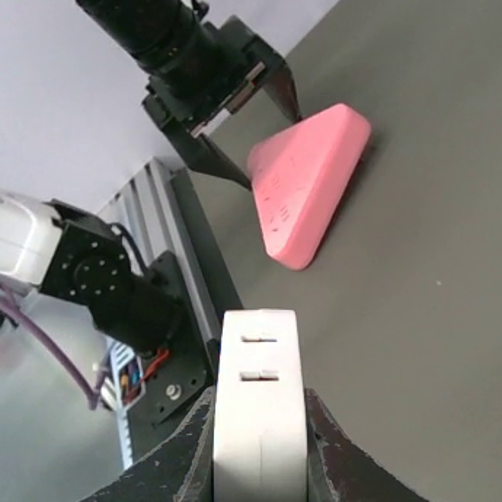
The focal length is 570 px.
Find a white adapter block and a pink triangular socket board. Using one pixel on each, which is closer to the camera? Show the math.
White adapter block: at (261, 445), depth ~ 10.0 cm
Pink triangular socket board: at (303, 166), depth ~ 47.0 cm
Depths: 10.0 < 47.0
Closer: white adapter block
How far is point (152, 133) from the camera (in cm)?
75.3
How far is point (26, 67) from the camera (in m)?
0.66
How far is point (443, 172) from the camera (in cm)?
42.5
